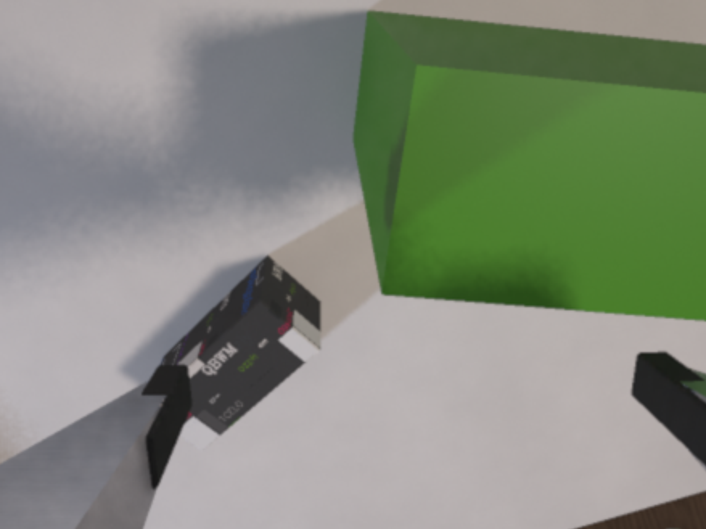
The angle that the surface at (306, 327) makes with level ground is 89 deg.
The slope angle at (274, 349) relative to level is 0 deg.
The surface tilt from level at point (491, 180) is 0 deg.
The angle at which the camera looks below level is 65 deg.
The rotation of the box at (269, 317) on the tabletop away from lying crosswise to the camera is 44 deg.
